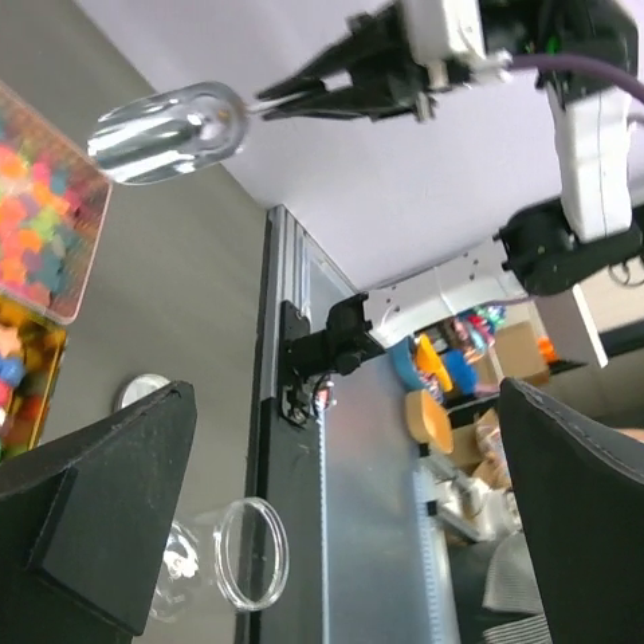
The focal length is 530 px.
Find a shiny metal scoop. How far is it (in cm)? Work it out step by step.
Position in the image: (168, 134)
Edge pixels: (91, 156), (248, 112)
Size in the image = sqrt((248 - 91)^2 + (156 - 112)^2) = 163 px
Actual size: about 11.4 cm
Depth = focal length * actual size / size in the image = 530 * 11.4 / 163 = 37.1 cm
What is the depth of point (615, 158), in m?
0.45
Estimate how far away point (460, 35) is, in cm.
30.3
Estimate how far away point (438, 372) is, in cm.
122.5
